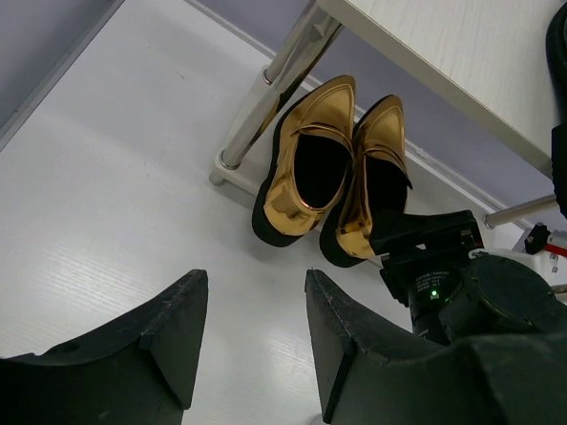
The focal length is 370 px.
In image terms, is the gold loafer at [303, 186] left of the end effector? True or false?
false
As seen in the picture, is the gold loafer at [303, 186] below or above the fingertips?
above
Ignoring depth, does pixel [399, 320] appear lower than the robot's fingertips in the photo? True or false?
true
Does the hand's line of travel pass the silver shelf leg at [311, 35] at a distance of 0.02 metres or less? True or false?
false
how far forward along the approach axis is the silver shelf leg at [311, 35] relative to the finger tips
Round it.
0.21 metres
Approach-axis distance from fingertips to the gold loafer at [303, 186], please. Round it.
0.22 metres
